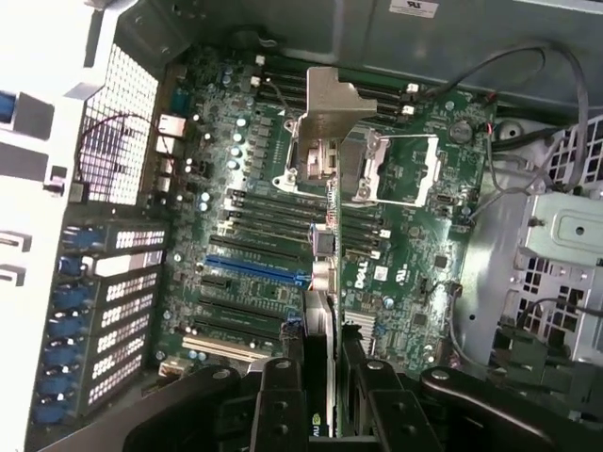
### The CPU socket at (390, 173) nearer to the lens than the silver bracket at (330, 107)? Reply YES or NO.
NO

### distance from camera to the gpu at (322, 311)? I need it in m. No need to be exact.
approx. 0.15 metres

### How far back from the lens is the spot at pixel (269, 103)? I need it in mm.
approx. 360 millimetres

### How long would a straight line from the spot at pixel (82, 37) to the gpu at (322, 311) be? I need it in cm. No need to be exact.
approx. 23 centimetres

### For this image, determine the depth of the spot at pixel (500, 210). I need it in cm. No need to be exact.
approx. 36 centimetres

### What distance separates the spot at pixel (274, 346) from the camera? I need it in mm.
approx. 362 millimetres

